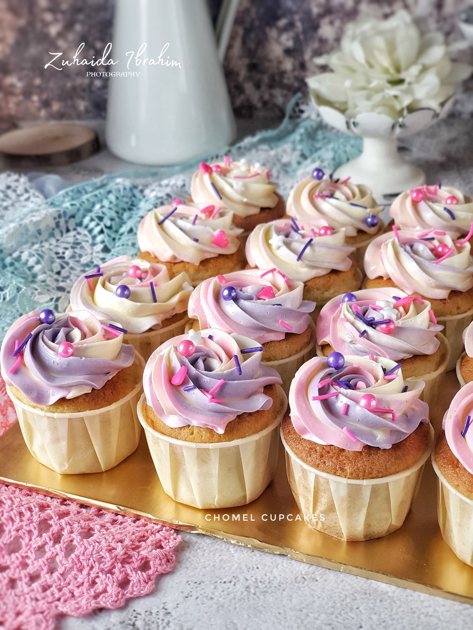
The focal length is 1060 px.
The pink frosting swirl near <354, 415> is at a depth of 41.5 centimeters.
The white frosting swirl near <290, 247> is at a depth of 53.9 centimeters.
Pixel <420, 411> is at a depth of 42.9 centimeters.
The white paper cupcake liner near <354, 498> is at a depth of 42.1 centimeters.
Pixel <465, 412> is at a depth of 41.4 centimeters.
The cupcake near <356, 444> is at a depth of 41.3 centimeters.
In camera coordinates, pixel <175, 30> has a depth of 69.6 centimeters.
